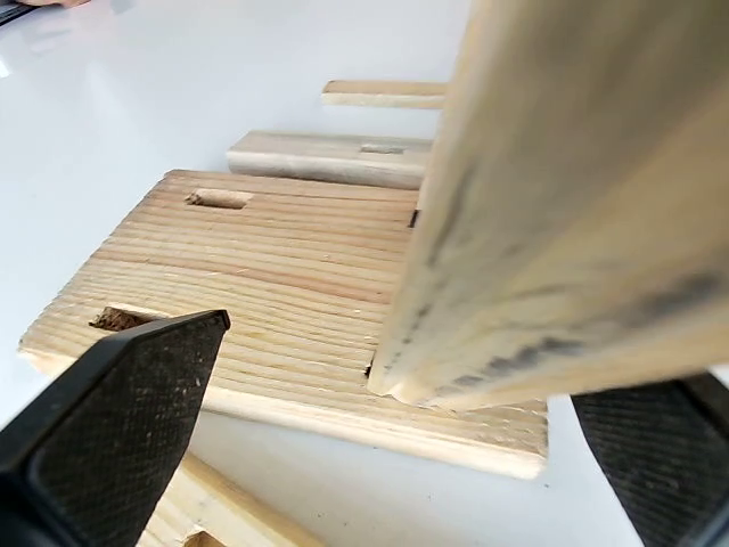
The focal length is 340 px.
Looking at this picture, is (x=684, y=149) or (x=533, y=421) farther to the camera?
(x=533, y=421)

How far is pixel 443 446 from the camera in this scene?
11.5cm

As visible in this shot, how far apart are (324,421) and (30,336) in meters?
0.131

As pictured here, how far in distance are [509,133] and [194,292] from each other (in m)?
0.151

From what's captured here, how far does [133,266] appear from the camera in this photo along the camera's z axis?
167 millimetres

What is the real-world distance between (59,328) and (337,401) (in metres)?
0.124

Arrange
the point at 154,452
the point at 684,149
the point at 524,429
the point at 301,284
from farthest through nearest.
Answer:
the point at 301,284 → the point at 524,429 → the point at 154,452 → the point at 684,149

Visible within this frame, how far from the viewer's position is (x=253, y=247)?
0.565ft

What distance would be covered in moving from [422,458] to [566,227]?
0.114 m

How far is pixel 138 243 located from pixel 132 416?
0.147 m

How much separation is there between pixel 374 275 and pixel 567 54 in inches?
4.98

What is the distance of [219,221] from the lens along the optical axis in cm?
18.6

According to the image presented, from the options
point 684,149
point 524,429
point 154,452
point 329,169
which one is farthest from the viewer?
point 329,169

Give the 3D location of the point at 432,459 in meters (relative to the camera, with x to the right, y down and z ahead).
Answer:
(0.022, 0.063, 0.133)

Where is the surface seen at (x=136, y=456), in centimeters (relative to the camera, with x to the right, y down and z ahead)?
(-4.3, 2.9, 6.2)

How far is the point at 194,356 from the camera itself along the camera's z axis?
0.081m

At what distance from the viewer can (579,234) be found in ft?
0.145

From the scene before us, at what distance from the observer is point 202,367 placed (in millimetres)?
84

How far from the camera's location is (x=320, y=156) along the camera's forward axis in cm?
22.6

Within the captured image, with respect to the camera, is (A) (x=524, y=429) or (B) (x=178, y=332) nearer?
(B) (x=178, y=332)

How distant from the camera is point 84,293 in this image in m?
0.157

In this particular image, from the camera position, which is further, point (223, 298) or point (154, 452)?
point (223, 298)

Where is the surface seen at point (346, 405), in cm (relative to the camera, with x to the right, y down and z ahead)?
(-1.0, 3.9, 12.4)
